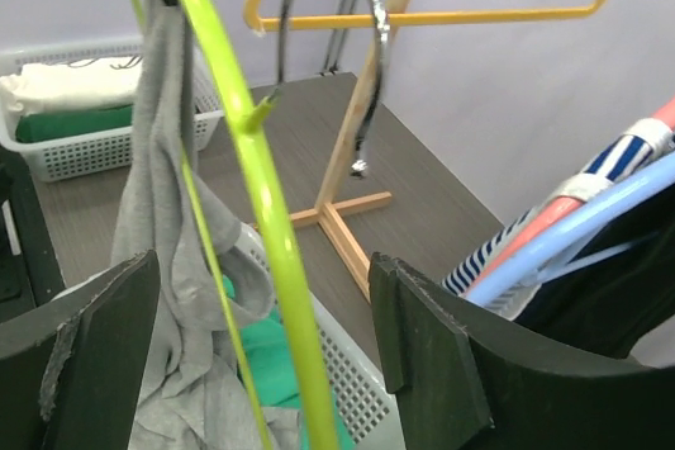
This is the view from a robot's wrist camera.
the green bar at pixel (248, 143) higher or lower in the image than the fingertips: Higher.
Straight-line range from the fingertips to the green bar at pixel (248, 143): 4.4 cm.
